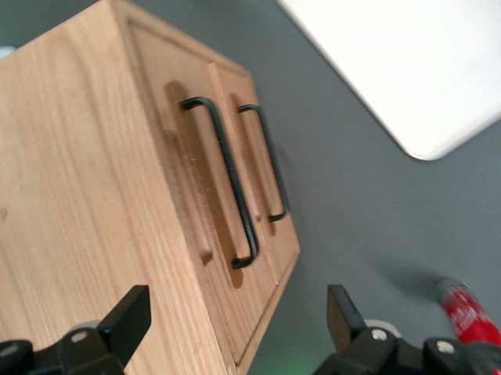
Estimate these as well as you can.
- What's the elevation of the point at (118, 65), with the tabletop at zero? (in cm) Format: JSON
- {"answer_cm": 34.6}
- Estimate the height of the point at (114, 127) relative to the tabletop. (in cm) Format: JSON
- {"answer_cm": 34.7}
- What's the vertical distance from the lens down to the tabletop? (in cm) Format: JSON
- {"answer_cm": 54.2}
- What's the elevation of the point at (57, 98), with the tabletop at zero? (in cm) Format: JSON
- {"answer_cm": 34.6}
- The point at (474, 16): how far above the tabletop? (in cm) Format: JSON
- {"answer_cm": 0.0}
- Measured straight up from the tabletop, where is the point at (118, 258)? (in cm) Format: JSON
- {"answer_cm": 35.1}
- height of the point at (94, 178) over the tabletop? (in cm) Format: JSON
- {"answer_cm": 34.9}
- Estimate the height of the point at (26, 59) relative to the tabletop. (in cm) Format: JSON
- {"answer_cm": 34.3}
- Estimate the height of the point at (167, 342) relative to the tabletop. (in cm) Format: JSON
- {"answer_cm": 35.3}
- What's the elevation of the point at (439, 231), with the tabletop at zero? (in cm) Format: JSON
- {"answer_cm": 0.0}
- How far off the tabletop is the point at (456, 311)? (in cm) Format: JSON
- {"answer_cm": 6.4}
